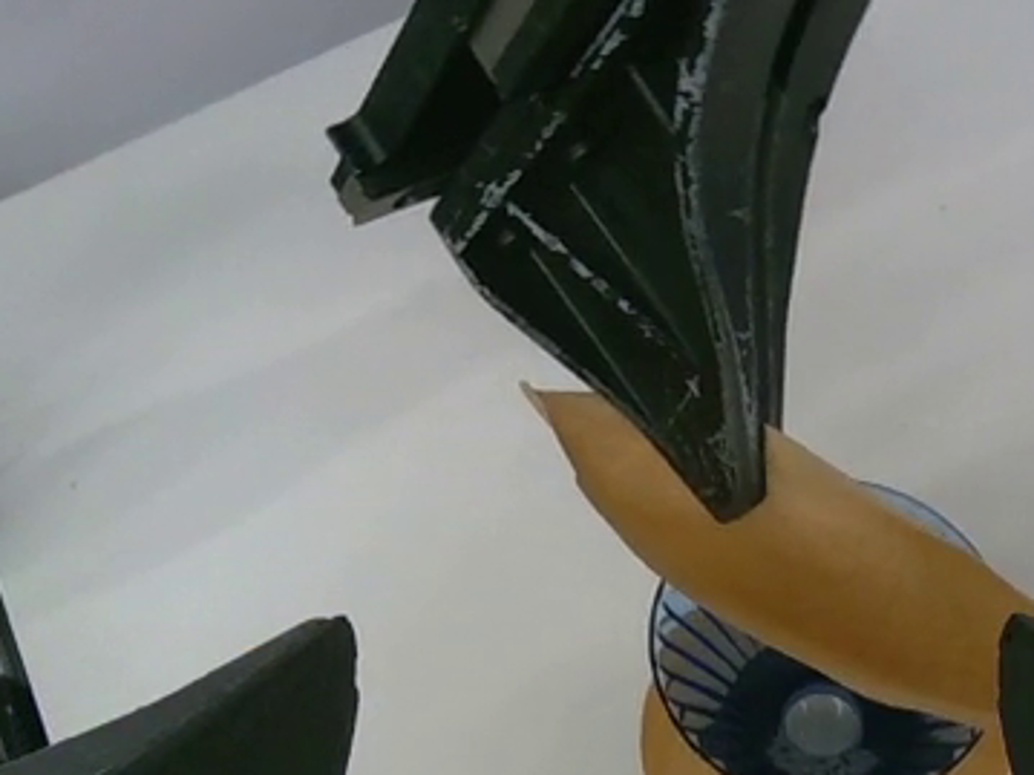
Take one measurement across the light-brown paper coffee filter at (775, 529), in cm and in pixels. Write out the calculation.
Physical size ≈ 4.1 cm
Edge pixels: (720, 616), (819, 461)
Size in pixels = √((819 - 720)² + (616 - 461)²) = 184 px
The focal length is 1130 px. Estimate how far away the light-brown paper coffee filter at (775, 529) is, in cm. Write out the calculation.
Depth = focal length × physical size / size in pixels = 1130 × 4.1 / 184 = 25.2 cm
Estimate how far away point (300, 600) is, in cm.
52.9
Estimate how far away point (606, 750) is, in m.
0.478
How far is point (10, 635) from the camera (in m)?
0.544
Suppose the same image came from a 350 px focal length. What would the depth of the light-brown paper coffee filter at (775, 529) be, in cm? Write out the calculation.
Depth = focal length × physical size / size in pixels = 350 × 4.1 / 184 = 7.8 cm
